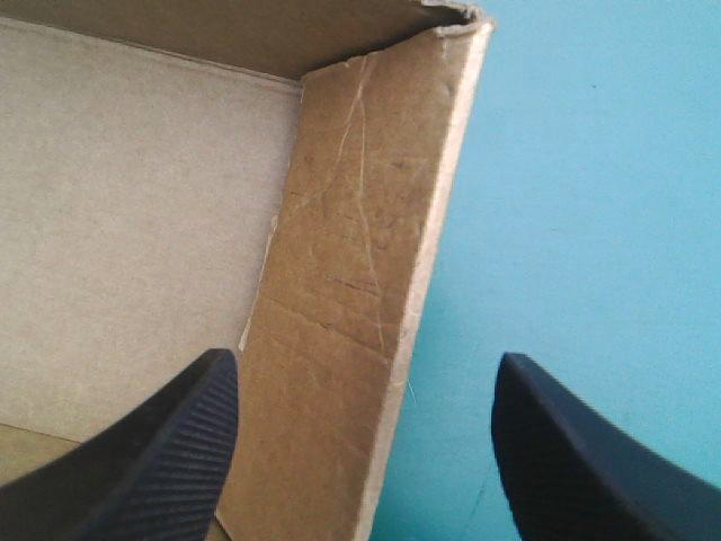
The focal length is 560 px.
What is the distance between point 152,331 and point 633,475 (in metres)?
0.205

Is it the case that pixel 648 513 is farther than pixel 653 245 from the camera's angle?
No

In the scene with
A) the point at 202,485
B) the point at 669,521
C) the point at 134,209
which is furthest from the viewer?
the point at 134,209

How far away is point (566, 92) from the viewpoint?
0.250 meters

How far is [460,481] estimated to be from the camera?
0.798 feet

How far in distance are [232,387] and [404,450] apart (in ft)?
0.485

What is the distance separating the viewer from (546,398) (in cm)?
9.8

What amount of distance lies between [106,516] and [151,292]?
0.186 metres

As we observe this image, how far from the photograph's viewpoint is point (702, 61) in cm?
25.1

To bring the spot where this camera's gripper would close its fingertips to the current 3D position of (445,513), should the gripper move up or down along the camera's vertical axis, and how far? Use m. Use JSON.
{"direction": "down", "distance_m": 0.084}

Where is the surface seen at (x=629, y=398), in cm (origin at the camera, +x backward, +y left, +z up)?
(-24.6, -11.8, -6.8)

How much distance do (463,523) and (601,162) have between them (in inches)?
6.65

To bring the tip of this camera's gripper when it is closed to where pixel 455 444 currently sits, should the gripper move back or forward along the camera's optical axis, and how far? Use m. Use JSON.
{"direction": "forward", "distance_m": 0.120}

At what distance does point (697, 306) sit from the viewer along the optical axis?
0.248 meters

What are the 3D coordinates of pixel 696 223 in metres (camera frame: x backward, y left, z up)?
(-0.249, -0.150, 0.009)

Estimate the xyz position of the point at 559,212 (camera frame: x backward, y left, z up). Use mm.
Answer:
(-249, -89, 14)

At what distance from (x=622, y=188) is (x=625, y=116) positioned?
0.032 meters

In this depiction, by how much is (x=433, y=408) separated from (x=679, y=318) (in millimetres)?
116

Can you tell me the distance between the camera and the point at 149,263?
0.239 meters

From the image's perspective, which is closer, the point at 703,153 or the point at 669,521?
the point at 669,521

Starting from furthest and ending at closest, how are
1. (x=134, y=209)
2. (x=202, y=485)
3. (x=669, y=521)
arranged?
(x=134, y=209) > (x=202, y=485) > (x=669, y=521)

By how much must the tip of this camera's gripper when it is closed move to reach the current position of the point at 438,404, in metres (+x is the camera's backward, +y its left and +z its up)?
(-0.121, -0.033, -0.037)

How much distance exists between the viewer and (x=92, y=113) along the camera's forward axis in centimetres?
24.1

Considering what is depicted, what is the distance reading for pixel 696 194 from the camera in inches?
9.82

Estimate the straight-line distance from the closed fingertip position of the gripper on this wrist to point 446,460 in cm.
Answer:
14.0

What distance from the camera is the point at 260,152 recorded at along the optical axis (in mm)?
239

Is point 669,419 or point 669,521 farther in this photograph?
point 669,419
